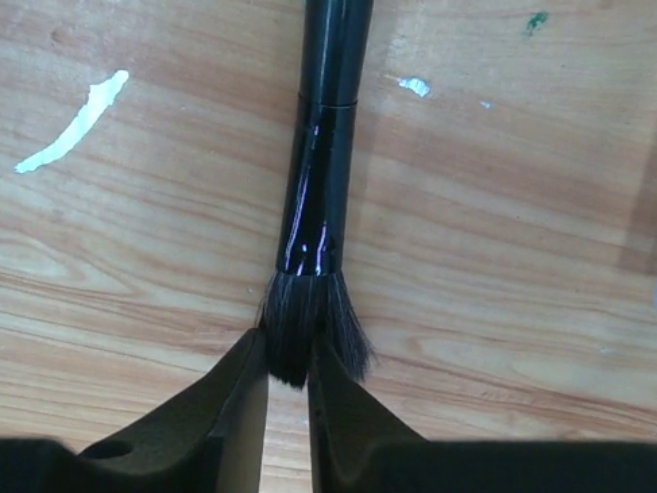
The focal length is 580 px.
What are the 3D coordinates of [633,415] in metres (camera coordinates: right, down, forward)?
(0.089, 0.049, 0.170)

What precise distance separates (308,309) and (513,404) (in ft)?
0.231

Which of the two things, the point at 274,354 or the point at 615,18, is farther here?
the point at 274,354

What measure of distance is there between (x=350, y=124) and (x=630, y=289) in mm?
85

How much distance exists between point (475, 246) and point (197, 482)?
0.316 feet

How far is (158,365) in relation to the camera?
0.152 metres

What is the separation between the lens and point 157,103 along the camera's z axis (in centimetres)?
11.9

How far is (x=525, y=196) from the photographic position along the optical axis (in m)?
0.134

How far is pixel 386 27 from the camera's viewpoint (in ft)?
0.376

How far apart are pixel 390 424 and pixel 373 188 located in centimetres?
6.0

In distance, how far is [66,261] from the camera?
5.33 inches

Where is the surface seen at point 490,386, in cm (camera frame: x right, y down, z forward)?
(4.5, 3.9, 16.2)

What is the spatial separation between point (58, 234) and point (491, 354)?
0.113 metres

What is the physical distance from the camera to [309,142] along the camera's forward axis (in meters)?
0.120

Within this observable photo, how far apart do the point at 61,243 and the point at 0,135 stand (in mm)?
27

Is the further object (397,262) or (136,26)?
(397,262)

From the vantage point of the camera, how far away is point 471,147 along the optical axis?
0.419 ft

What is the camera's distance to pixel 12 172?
12.4 centimetres

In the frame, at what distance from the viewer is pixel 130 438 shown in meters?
0.077

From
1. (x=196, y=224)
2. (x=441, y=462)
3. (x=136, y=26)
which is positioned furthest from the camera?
(x=196, y=224)

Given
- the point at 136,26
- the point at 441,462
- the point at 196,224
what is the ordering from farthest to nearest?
the point at 196,224 → the point at 136,26 → the point at 441,462

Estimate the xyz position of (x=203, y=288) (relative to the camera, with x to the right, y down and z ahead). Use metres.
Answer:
(-0.031, 0.010, 0.141)

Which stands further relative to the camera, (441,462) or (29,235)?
(29,235)
